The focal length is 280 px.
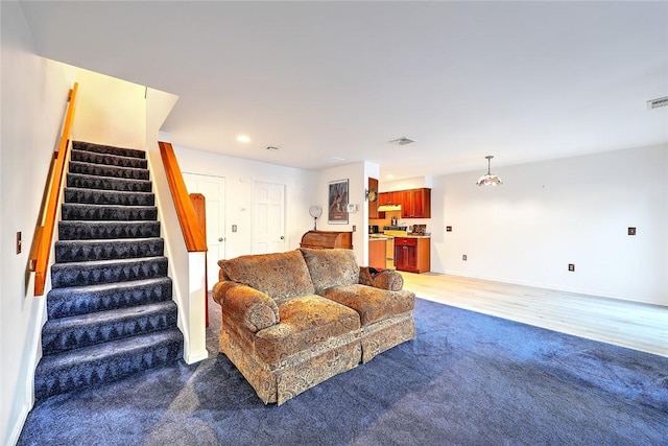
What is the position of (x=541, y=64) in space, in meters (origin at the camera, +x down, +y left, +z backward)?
(-1.12, -1.47, -2.00)

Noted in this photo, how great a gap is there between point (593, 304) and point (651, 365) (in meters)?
2.07

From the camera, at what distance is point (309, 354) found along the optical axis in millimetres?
2047

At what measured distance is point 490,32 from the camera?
167 centimetres

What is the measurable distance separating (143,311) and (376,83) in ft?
9.01

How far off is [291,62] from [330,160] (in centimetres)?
310

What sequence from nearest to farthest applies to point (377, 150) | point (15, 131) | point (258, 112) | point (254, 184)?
point (15, 131) < point (258, 112) < point (377, 150) < point (254, 184)

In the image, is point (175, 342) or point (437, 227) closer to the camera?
point (175, 342)

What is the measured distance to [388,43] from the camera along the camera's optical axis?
178 centimetres

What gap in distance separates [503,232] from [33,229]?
670 cm

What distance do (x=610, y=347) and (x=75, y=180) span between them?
5.89 m

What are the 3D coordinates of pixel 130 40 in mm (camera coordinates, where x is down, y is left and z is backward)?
(-1169, 1299, -1803)

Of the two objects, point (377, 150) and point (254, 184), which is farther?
point (254, 184)

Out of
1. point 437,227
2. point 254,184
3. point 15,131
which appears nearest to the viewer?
point 15,131

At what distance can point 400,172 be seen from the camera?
20.8ft

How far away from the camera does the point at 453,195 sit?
6523 millimetres

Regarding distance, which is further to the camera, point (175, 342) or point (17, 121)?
point (175, 342)

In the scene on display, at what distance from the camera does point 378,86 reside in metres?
2.34

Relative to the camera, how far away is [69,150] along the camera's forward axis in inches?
138

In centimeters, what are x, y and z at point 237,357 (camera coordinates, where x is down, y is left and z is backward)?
(108, 77, -226)

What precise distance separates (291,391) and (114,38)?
2.58 m

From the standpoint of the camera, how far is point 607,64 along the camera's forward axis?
200 centimetres

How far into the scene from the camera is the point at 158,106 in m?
3.40
